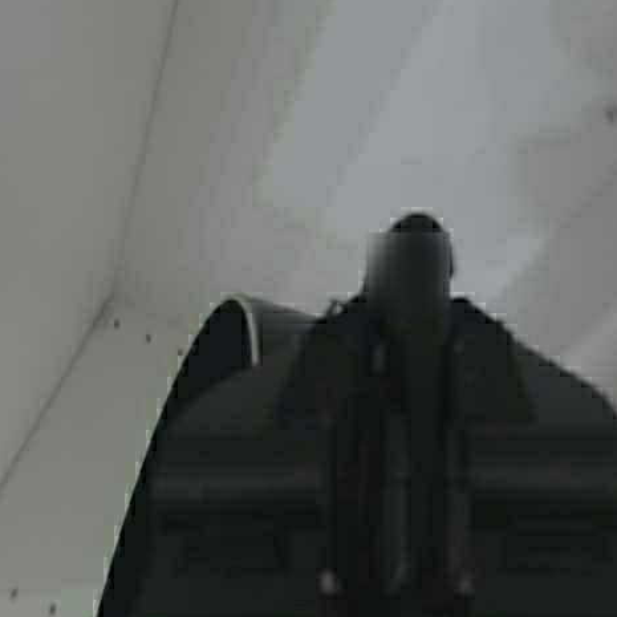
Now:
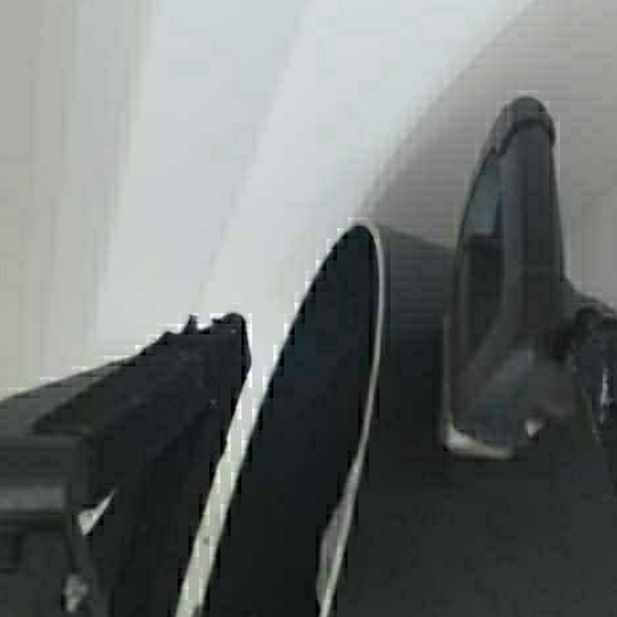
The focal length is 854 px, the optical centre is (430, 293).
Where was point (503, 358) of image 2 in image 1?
moved
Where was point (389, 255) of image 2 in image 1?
moved
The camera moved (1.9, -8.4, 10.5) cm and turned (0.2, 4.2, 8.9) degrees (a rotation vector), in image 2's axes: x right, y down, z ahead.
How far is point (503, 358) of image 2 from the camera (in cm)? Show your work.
Match in image 1: it moved, so can't triangulate
Estimated depth ≈ 16.6 cm
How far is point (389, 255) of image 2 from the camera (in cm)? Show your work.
Match in image 1: it moved, so can't triangulate
Estimated depth ≈ 25.9 cm
